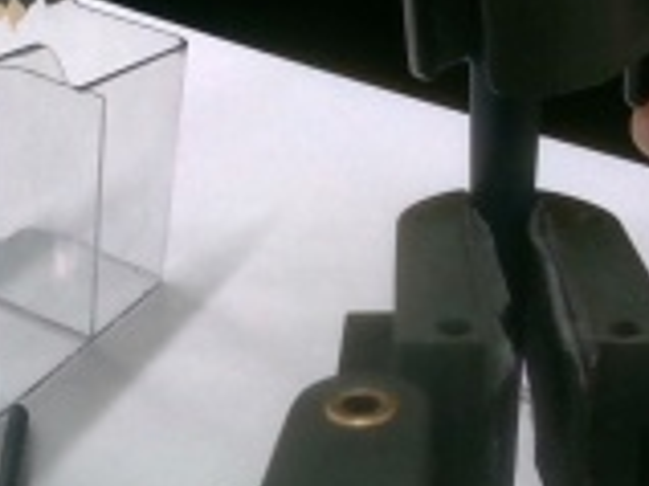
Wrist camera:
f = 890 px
distance from camera to pixel (455, 439): 3.0 inches
pixel (328, 292) distance from lens: 12.4 inches
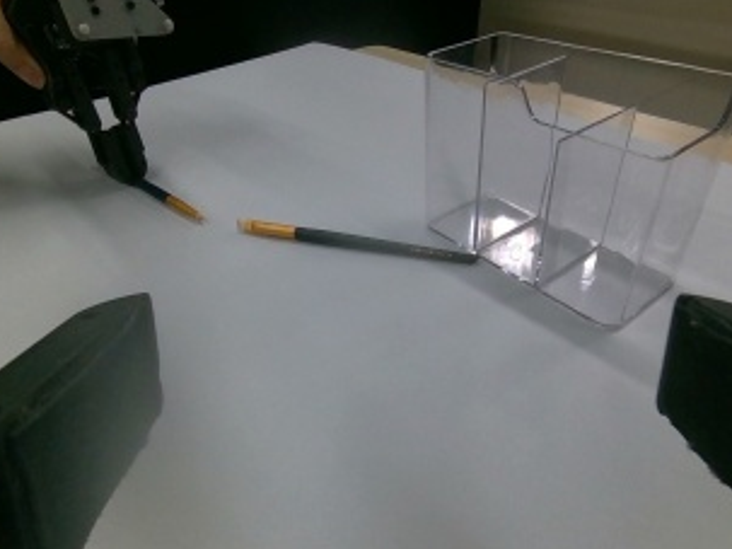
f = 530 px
distance from camera to pixel (619, 286): 8.8 inches
pixel (605, 252) distance from lens: 8.6 inches
